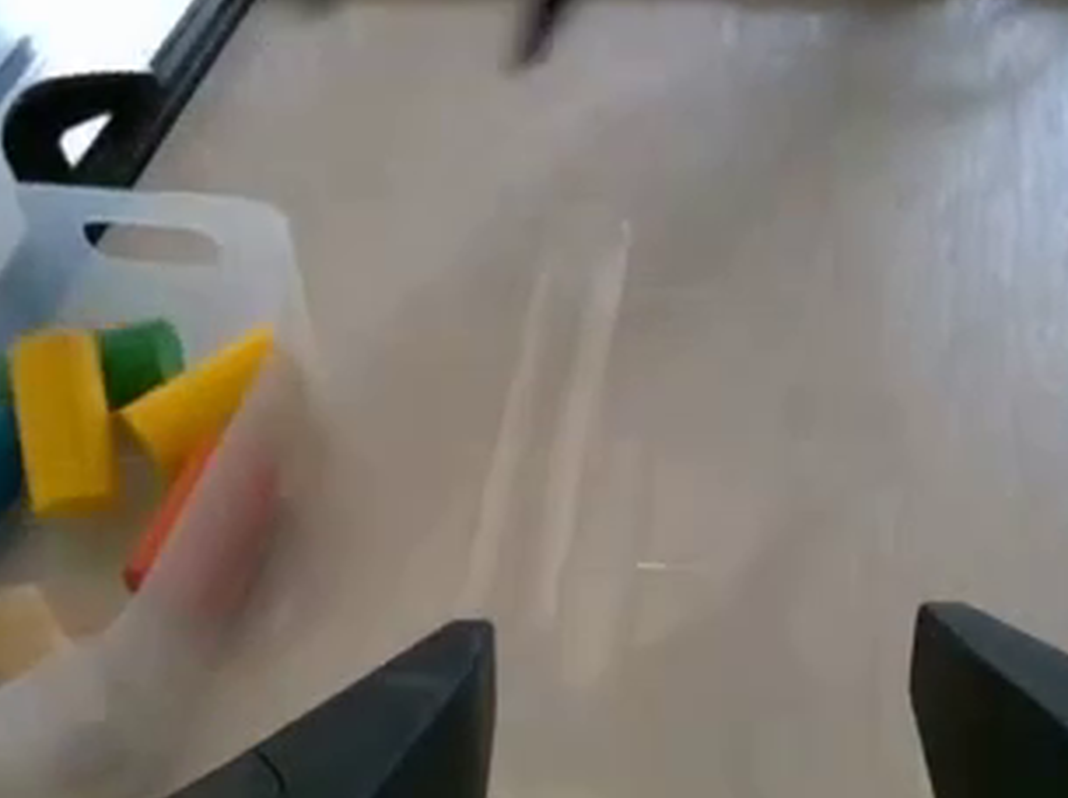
The yellow block at <68, 442> is roughly 3.0 cm across.
The real-world distance between the yellow block at <68, 442> and the green block at <145, 355> is approximately 4.6 cm.
